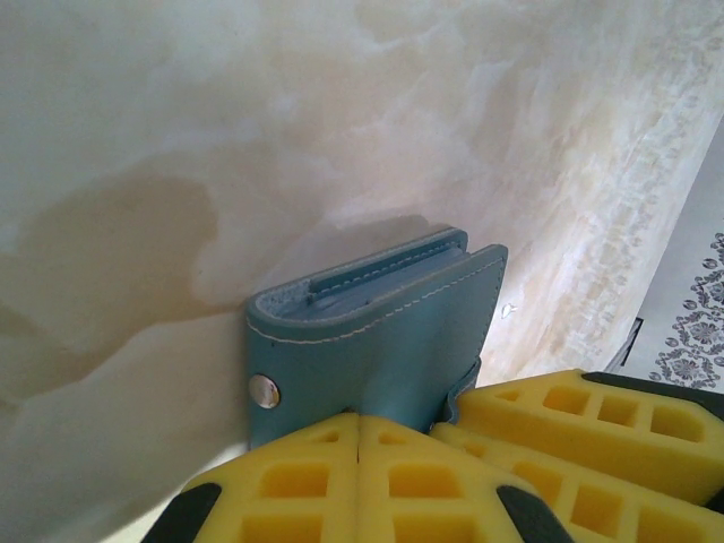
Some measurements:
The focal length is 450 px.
- pixel (673, 274) minus pixel (350, 450) depth: 0.484 m
- lens-to-metal snap at pixel (264, 391) distance: 0.082 m
- more distant of pixel (303, 269) / pixel (152, 44): pixel (303, 269)
- farther from camera (the card holder at pixel (385, 339) vs pixel (88, 390)): the card holder at pixel (385, 339)
- pixel (292, 341) camera depth: 0.075 m
- camera-to-pixel (434, 42) distance: 0.091 m
